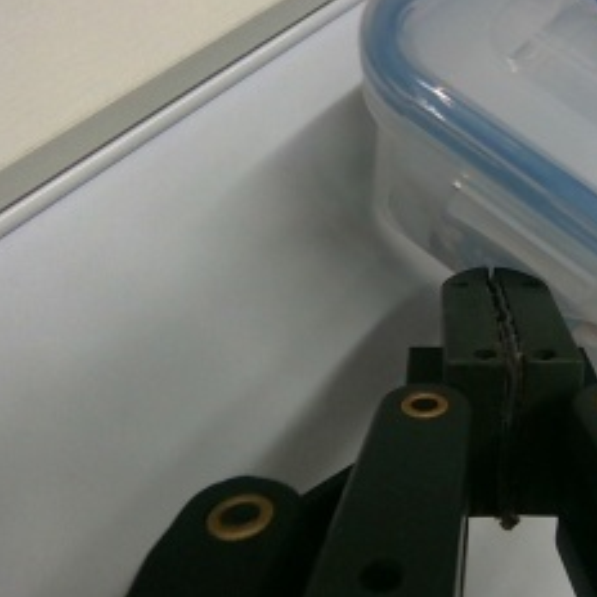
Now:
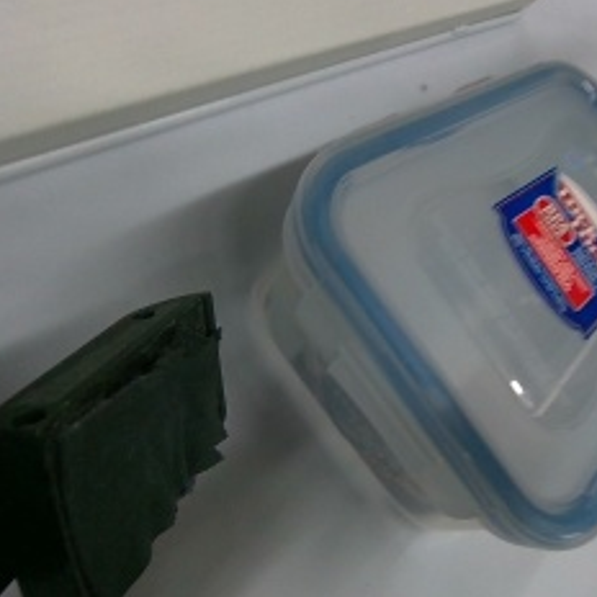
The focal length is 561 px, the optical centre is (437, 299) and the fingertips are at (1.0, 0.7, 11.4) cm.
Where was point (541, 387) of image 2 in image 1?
out of view
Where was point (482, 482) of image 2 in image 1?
out of view
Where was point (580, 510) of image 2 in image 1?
out of view
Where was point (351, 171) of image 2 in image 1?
[412, 0]
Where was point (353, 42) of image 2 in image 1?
out of view
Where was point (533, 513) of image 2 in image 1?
out of view
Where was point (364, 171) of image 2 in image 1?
out of view
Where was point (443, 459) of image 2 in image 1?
out of view
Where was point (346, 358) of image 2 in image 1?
[462, 190]
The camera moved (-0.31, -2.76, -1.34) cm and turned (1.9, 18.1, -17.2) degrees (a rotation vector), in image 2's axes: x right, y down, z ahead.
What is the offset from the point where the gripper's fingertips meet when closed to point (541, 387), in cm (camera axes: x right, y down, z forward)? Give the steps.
Same point in image 1: out of view, so can't triangulate
Depth by eye ~ 11.4 cm
Right of the camera = (x - centre x) * depth / focal length = (541 - 437) * 11.4 / 561 = 2.1 cm
Down from the camera = (y - centre y) * depth / focal length = (387 - 299) * 11.4 / 561 = 1.8 cm
From the fingertips = (right, down, depth) - fingertips = (2.1, 1.8, 11.4) - (1.0, 0.7, 11.4) = (1.1, 1.1, 0.0) cm
If I closed now, would that point be between the fingertips? maybe
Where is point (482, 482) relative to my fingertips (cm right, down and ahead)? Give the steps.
Same point in image 1: out of view, so can't triangulate
Depth by eye ~ 10.1 cm
Right of the camera = (x - centre x) * depth / focal length = (482 - 437) * 10.1 / 561 = 0.8 cm
Down from the camera = (y - centre y) * depth / focal length = (482 - 299) * 10.1 / 561 = 3.3 cm
From the fingertips = (right, down, depth) - fingertips = (0.8, 3.3, 10.1) - (1.0, 0.7, 11.4) = (-0.2, 2.6, -1.3) cm
If I closed now, would that point be between the fingertips? no
